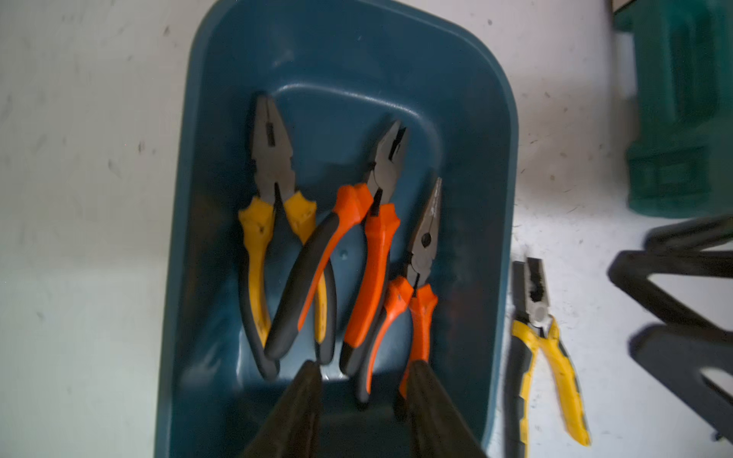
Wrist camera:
- For the surface at column 314, row 168 and the surface at column 501, row 188, whose distance to the camera is larger? Reply in plain English.
- Between the surface at column 314, row 168 and the surface at column 501, row 188, the one lying at greater depth is the surface at column 314, row 168.
- How much distance separates the camera from the surface at column 657, row 179? Reply in plain English.
- The distance from the camera to the surface at column 657, row 179 is 233 mm.
- Give me the range from the camera to the surface at column 291, row 192. Reply in plain English.
- In camera coordinates, the surface at column 291, row 192 has a depth of 161 mm.
- What's the depth to the surface at column 374, row 126? Reply in plain English.
- The surface at column 374, row 126 has a depth from the camera of 188 mm.
- Please report the distance between the lens and the surface at column 152, row 423. Reply in plain English.
- The picture puts the surface at column 152, row 423 at a depth of 157 mm.
- Give the depth of the surface at column 108, row 358 relative to the camera. Reply in plain English.
- The distance from the camera to the surface at column 108, row 358 is 151 mm.
- How far is it from the surface at column 108, row 358 over to the surface at column 501, row 188? Reply in plain English.
- Measured point to point, the surface at column 108, row 358 and the surface at column 501, row 188 are 248 mm apart.
